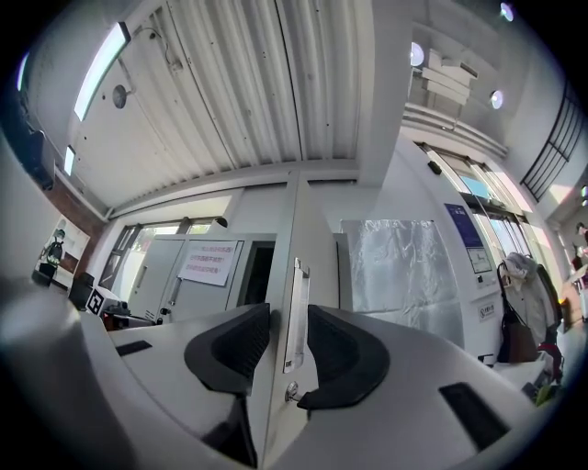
Which one is closer to the lens, point 346,345 or point 232,144, in this image? Answer in JSON.
Answer: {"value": "point 346,345"}
Tell me which of point 271,291 and point 250,190 sits nearer to the lens. Answer in JSON.
Answer: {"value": "point 271,291"}
I'd like to know the distance between point 232,144 and point 271,291. (in inches) Answer in JSON.
Answer: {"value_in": 59.2}
How far into the scene is point 197,310, counting from the camera (inches)? Answer in JSON.
Answer: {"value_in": 13.1}
What's the camera's distance to point 400,145 (inches)? Answer in JSON.
Answer: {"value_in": 59.7}
How far away does point 289,160 sit from the point where this was shot (inches)? Answer in JSON.
Answer: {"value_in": 50.5}
